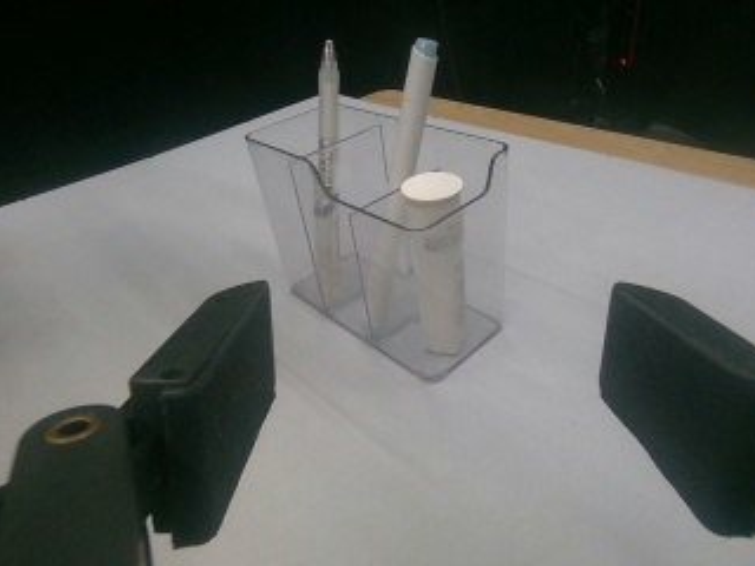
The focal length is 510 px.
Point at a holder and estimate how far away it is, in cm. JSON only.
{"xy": [345, 232], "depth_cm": 23.5}
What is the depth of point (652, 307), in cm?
8.2
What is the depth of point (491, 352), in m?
0.26
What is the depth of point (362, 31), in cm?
122.8
